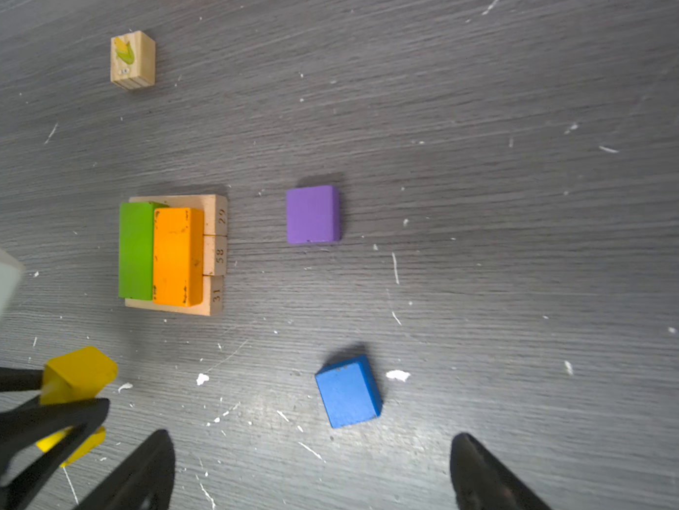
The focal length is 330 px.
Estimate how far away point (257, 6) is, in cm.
21.7
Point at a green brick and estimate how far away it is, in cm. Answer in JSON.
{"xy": [137, 228], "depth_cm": 21.7}
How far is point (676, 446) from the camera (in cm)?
14.6
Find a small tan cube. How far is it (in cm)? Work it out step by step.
Position in the image: (133, 46)
Edge pixels: (110, 60), (155, 60)
Apparent span = 155 - 110 = 45 px
Actual span ≈ 3.2 cm
Depth = focal length · actual span / apparent span = 330 · 3.2 / 45 = 23.5 cm
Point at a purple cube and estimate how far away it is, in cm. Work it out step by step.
Position in the image: (313, 226)
Edge pixels: (311, 187), (314, 242)
Apparent span = √((314 - 311)² + (242 - 187)²) = 55 px
Actual span ≈ 3.0 cm
Depth = focal length · actual span / apparent span = 330 · 3.0 / 55 = 18.0 cm
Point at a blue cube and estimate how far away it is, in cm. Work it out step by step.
Position in the image: (346, 383)
Edge pixels: (323, 401), (375, 383)
Apparent span = √((375 - 323)² + (401 - 383)²) = 55 px
Actual span ≈ 3.1 cm
Depth = focal length · actual span / apparent span = 330 · 3.1 / 55 = 18.6 cm
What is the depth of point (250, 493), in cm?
22.2
